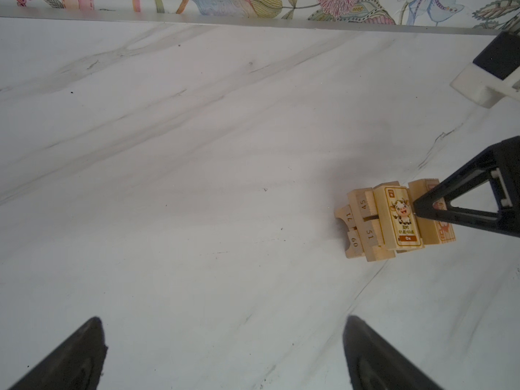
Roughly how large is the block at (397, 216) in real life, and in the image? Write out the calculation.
Physical span ≈ 6.1 cm
Endpoints: (392, 185), (404, 249)
Span in the image = √((404 − 392)² + (249 − 185)²) = 65 px
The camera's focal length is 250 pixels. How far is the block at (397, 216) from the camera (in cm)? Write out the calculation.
Depth = focal length × physical span / span in the image = 250 × 6.1 / 65 = 23.5 cm
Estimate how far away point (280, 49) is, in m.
0.42
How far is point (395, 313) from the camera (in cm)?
30.1
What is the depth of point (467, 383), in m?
0.29
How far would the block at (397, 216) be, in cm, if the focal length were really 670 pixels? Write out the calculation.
Depth = focal length × physical span / span in the image = 670 × 6.1 / 65 = 62.9 cm
